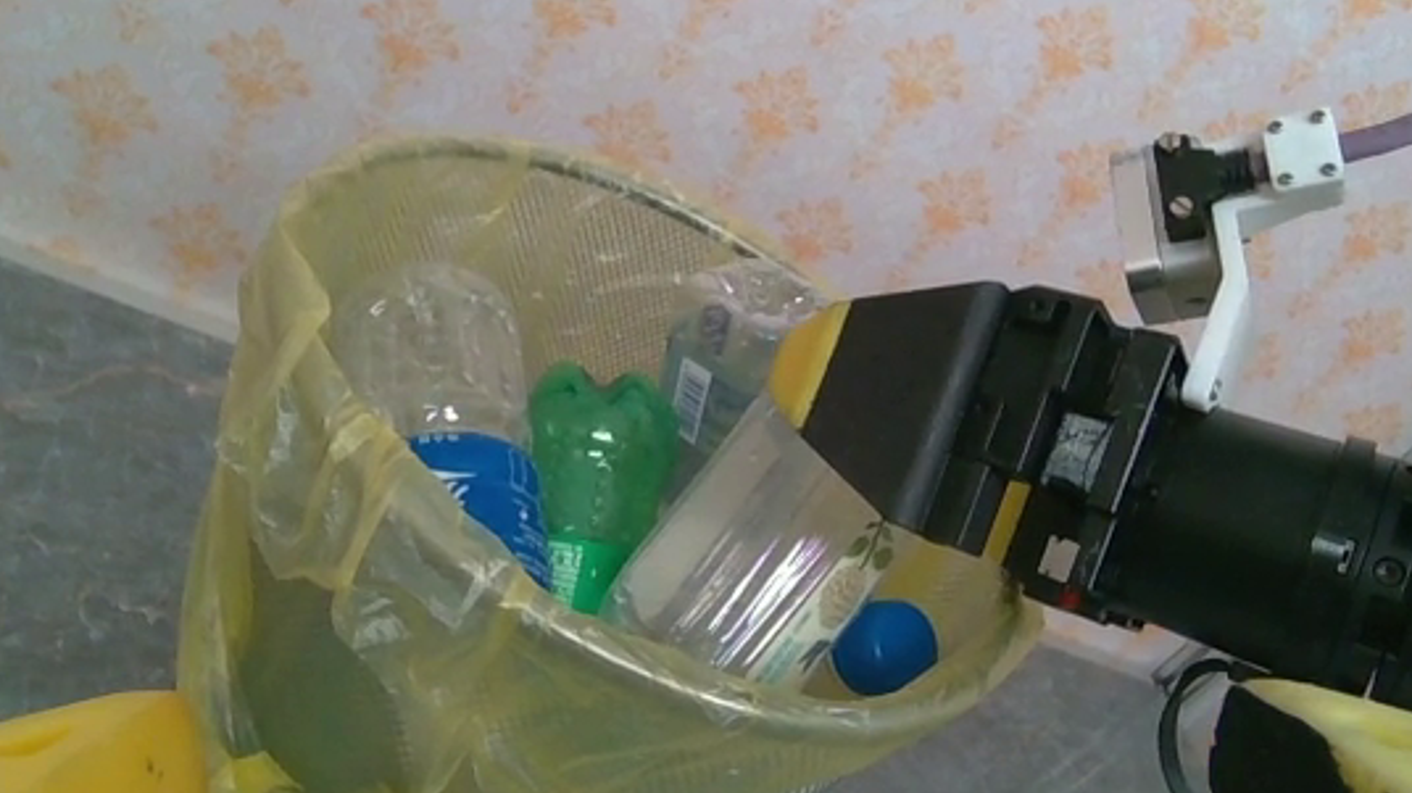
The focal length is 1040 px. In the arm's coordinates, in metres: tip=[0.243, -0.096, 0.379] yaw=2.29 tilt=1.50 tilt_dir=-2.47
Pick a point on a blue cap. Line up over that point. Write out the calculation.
Blue cap: pixel (886, 646)
Going straight down, the gripper lands: below the image
Error right in the image ≈ 0.133 m
Error up in the image ≈ 0.169 m
Image right, in the arm's axes = (cos(yaw), sin(yaw)) = (cos(2.29), sin(2.29)) = (-0.659, 0.752)
Image up, in the arm's axes = (-sin(yaw), cos(yaw)) = (-0.752, -0.659)
Move = error right × image right + error up × image up = 0.133 × (-0.659, 0.752) + 0.169 × (-0.752, -0.659) = (-0.215, -0.011) m
Target = tip + move = (0.243, -0.096) + (-0.215, -0.011) = (0.028, -0.107) m
Length of the move = √((-0.215)² + (-0.011)²) = 0.215 m
Already lined up (within 0.02 m)? 0.215 ≥ 0.02, so no
